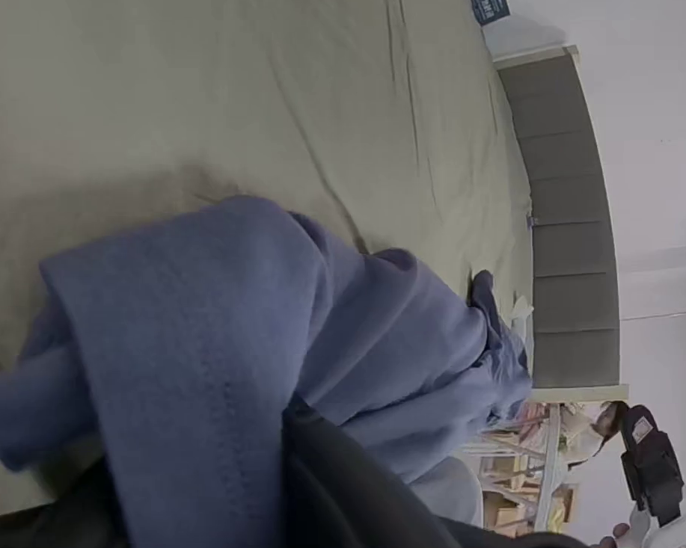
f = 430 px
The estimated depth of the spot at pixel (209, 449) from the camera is seven centimetres.
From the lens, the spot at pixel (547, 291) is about one hundred twenty-three centimetres away.
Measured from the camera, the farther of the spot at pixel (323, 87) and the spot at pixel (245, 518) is the spot at pixel (323, 87).
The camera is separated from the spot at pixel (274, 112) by sixteen centimetres.
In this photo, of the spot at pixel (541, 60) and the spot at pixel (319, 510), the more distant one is the spot at pixel (541, 60).
